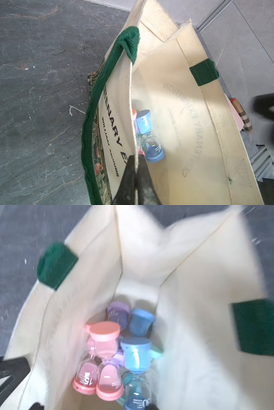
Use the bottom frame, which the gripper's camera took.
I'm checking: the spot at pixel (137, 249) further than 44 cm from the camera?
no
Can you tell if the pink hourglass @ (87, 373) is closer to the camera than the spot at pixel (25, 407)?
no
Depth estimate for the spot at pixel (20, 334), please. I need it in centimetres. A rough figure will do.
14 cm
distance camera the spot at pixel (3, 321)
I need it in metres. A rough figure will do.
0.39 m
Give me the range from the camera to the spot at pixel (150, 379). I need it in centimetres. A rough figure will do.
30 cm
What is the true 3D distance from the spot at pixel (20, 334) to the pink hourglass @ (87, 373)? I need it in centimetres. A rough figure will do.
15 cm
